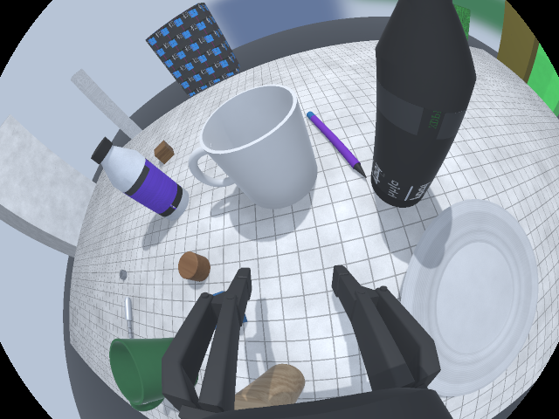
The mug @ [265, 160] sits 13.9 cm from the camera.
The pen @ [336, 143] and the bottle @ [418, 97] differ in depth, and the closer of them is the bottle.
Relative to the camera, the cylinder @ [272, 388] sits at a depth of 8.7 cm.
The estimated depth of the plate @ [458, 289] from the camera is 10.6 cm.
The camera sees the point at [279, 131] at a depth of 12.4 cm.
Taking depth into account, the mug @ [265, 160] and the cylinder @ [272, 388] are 16.2 cm apart.
